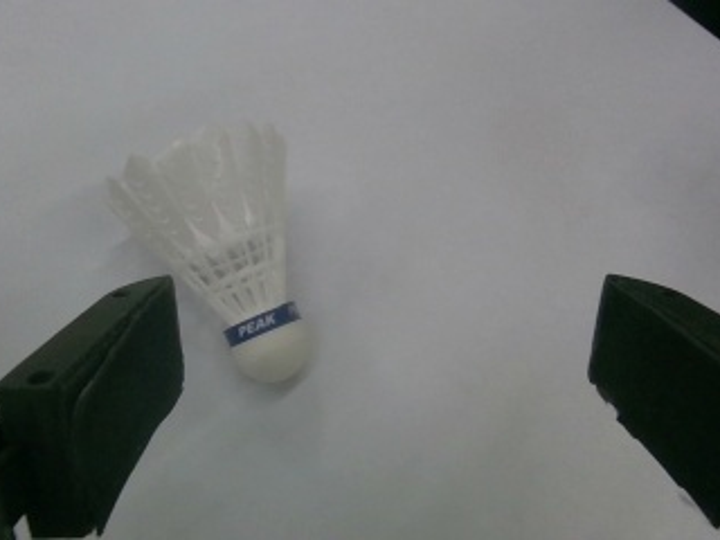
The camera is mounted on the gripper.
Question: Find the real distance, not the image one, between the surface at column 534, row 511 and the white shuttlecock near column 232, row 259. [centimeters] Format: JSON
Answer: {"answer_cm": 13.7}

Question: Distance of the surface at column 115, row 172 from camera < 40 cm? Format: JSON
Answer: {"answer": true}

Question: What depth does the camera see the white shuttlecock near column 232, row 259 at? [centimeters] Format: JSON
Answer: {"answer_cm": 15.0}

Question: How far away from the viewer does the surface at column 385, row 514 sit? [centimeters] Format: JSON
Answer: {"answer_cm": 15.9}

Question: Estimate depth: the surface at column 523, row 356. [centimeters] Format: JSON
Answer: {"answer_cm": 20.3}

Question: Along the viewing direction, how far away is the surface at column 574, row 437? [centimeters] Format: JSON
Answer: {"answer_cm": 19.3}

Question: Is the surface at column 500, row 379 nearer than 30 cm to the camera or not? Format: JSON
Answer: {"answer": true}

